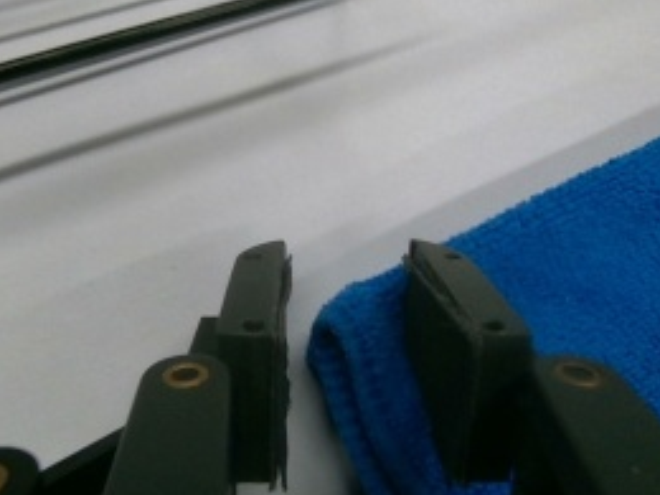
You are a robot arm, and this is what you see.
Operator: Which is nearer to us in this shot, the spot at (199, 34) or the cloth @ (643, 267)?
Robot: The cloth @ (643, 267).
Operator: How far would I have to move to get from the cloth @ (643, 267) to the spot at (138, 201) in a straight line?
Robot: 10.6 centimeters.
Operator: Between the spot at (455, 244) and the spot at (580, 133), which is nearer the lens?
Robot: The spot at (455, 244).
Operator: For this image, determine the depth of the spot at (110, 74).
Robot: 13.2 centimeters.
Operator: How far from the camera would you say the spot at (623, 310) is?
Robot: 10.7 centimeters.
Operator: Distance of the spot at (199, 34) relative to the spot at (597, 31)?
Robot: 12.5 centimeters.
Operator: Depth estimate for the spot at (597, 31), please.
Robot: 18.1 centimeters.
